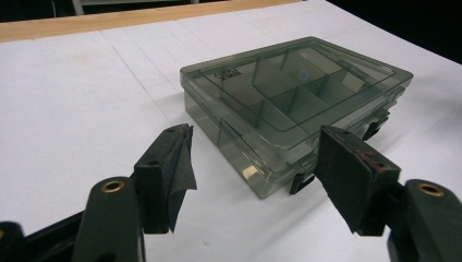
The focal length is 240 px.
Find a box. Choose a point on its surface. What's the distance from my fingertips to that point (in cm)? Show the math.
Where the fingertips would meet: pixel (251, 147), depth ≈ 11.4 cm
Box: pixel (294, 103), depth ≈ 25.1 cm
Ahead = object depth − fingertip depth = 25.1 − 11.4 = 13.7 cm
Right of the fingertips ≈ 5.7 cm
Down from the fingertips ≈ -3.7 cm
Distance = √(ahead² + right² + down²) = √(13.7² + 5.7² + (-3.7)²) = 15.3 cm
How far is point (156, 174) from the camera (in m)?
0.069
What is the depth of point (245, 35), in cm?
39.6
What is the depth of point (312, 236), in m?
0.177
